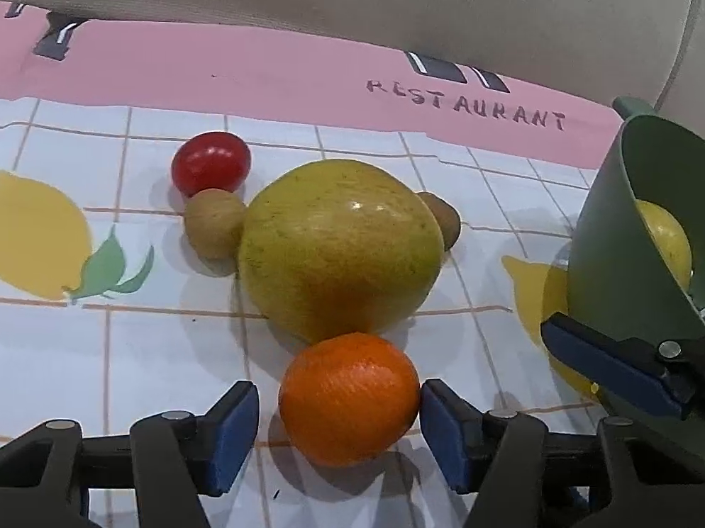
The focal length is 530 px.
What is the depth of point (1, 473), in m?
0.070
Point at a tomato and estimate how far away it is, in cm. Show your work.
Pixel: (215, 159)
Edge pixels: (171, 168), (250, 158)
Span in the image = √((250 − 171)² + (168 − 158)²) = 80 px
Actual span ≈ 3.3 cm
Depth = focal length × actual span ÷ span in the image = 530 × 3.3 ÷ 80 = 21.9 cm
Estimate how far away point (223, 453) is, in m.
0.107
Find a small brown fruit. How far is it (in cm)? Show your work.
Pixel: (215, 213)
Edge pixels: (206, 260), (218, 189)
Span in the image = √((218 − 206)² + (260 − 189)²) = 72 px
Actual span ≈ 2.7 cm
Depth = focal length × actual span ÷ span in the image = 530 × 2.7 ÷ 72 = 19.9 cm
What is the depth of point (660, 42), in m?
0.436
